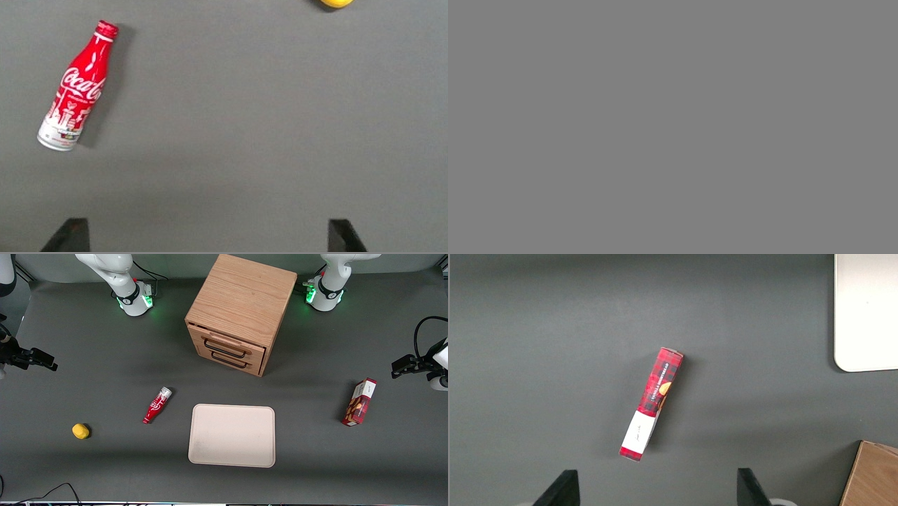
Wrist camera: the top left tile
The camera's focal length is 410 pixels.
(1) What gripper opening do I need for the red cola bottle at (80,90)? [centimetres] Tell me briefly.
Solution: Somewhere near 5.5 cm.
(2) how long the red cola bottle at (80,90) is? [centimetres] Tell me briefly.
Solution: Roughly 19.0 cm at its longest.
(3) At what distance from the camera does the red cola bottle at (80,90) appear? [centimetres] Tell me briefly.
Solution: About 53.8 cm.
